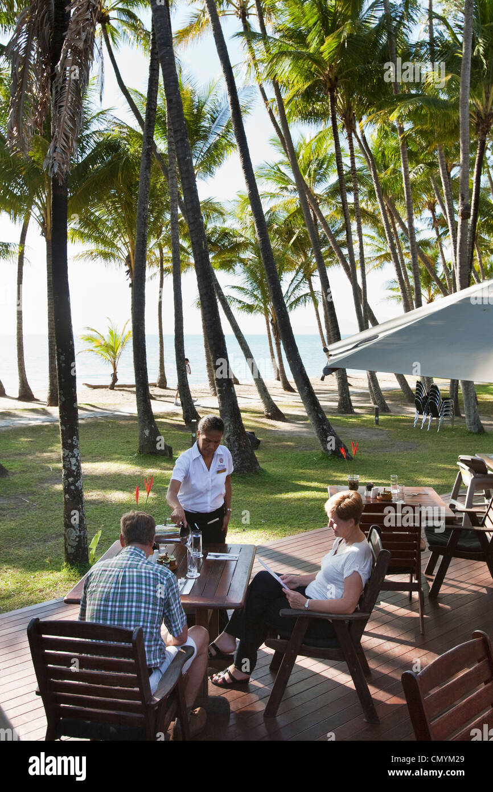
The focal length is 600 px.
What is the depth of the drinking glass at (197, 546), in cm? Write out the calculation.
Opposite edges: (196, 529), (198, 558)
Actual span ≈ 17.8 cm
Span in pixels = √((198 − 196)² + (558 − 529)²) = 29 px
Depth = focal length × actual span / span in pixels = 600 × 17.8 / 29 = 368.3 cm
